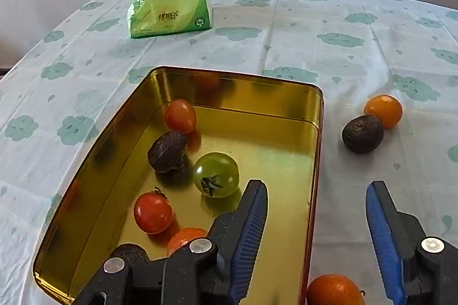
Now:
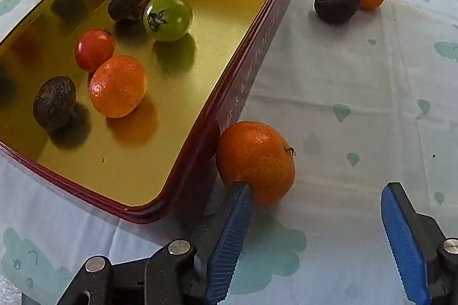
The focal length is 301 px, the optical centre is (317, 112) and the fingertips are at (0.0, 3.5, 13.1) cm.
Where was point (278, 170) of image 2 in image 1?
out of view
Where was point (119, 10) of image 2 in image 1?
[163, 165]
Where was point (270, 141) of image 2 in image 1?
[346, 288]
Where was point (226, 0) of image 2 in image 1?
[256, 135]
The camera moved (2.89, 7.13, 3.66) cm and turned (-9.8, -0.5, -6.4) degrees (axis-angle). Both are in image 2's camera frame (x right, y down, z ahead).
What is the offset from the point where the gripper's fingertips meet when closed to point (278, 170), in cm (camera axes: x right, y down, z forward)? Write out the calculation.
Same point in image 1: out of view, so can't triangulate
Estimated depth ≈ 12.9 cm
Right of the camera = (x - centre x) * depth / focal length = (278 - 317) * 12.9 / 301 = -1.7 cm
Down from the camera = (y - centre y) * depth / focal length = (170 - 112) * 12.9 / 301 = 2.5 cm
Offset = (right, down, depth) - fingertips = (-1.7, 2.5, 12.9) - (0.0, 3.5, 13.1) = (-1.7, -1.0, -0.2) cm
Between the fingers? yes
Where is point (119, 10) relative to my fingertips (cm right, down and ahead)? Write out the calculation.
Same point in image 1: (163, 165)
Lens distortion: too large to triangulate
Estimated depth ≈ 19.0 cm
Right of the camera ≈ -15.7 cm
Down from the camera ≈ -8.1 cm
Offset = (right, down, depth) - fingertips = (-15.7, -8.1, 19.0) - (0.0, 3.5, 13.1) = (-15.7, -11.6, 5.9) cm
Between the fingers? no
